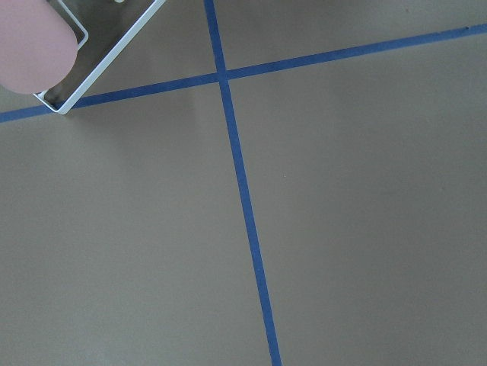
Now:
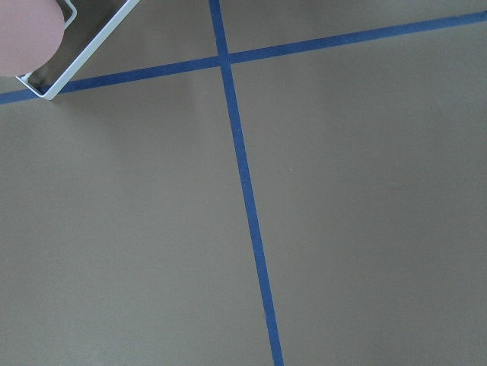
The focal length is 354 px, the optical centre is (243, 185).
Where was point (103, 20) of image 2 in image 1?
[112, 42]
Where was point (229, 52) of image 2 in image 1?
[227, 69]
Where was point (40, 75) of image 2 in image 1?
[55, 92]
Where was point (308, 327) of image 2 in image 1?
[304, 326]
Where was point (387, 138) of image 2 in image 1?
[376, 146]
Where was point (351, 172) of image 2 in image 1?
[342, 178]
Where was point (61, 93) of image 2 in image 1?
[73, 108]
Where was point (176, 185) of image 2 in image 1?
[179, 192]
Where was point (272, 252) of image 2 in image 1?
[268, 254]
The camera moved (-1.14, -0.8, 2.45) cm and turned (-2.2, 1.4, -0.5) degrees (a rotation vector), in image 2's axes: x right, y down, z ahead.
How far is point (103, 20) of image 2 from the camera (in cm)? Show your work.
In image 1: (112, 42)
Lens distortion: small
Without the rotation = (112, 42) rotated by (2.2, -1.4, 0.5) degrees = (101, 23)
Shift in y = 23 - 20 = 3 px, too small to triangulate
Depth by eye ≈ 33.3 cm
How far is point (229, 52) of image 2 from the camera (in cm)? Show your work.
In image 1: (227, 69)
Lens distortion: small
Without the rotation = (227, 69) rotated by (2.2, -1.4, 0.5) degrees = (219, 53)
Shift in x = 219 - 229 = -10 px
Pixels from centre = 219 - 243 = -24 px
Depth = (focal length · move right - pixels from centre · move ahead) / shift = (354 · (-1.14) - (-24) · 2.45) / (-10) = (-403.56 - (-58.8)) / (-10) = -344.76 / (-10) = 34.5 cm
